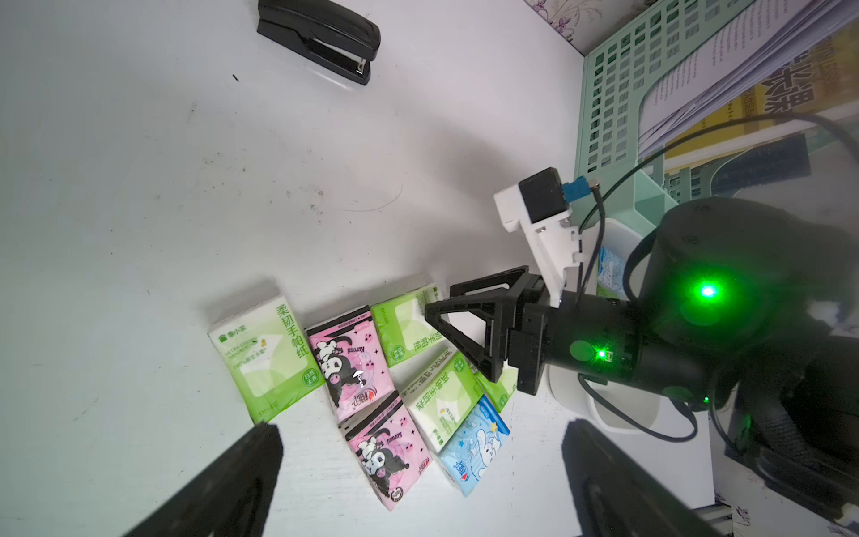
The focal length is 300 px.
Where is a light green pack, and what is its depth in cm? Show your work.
Pixel: (261, 343)
Edges: (244, 312), (292, 404)
Apparent size = √((292 − 244)² + (404 − 312)²) = 104 px
Physical size ≈ 7.2 cm
Distance from the camera = focal length × physical size ÷ apparent size = 300 × 7.2 ÷ 104 = 20.8 cm
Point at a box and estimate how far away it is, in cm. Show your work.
Pixel: (443, 394)
Edges: (419, 374), (464, 419)
Apparent size = √((464 − 419)² + (419 − 374)²) = 64 px
Physical size ≈ 5.8 cm
Distance from the camera = focal length × physical size ÷ apparent size = 300 × 5.8 ÷ 64 = 27.2 cm
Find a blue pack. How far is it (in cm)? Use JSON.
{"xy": [478, 439], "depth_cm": 29.5}
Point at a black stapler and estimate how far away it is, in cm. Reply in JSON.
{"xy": [302, 25], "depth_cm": 25.9}
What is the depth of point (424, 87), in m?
0.355
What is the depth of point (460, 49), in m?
0.393
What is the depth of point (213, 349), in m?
0.225
